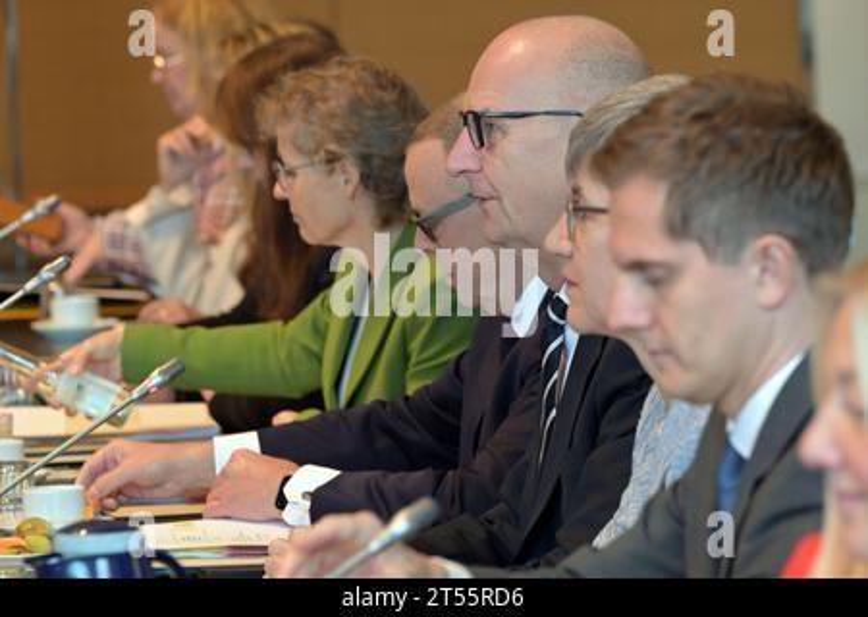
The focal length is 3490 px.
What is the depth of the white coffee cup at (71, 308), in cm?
910.1
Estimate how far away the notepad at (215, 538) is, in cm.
483.5
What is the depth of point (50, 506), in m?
4.825
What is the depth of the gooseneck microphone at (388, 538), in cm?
287.7
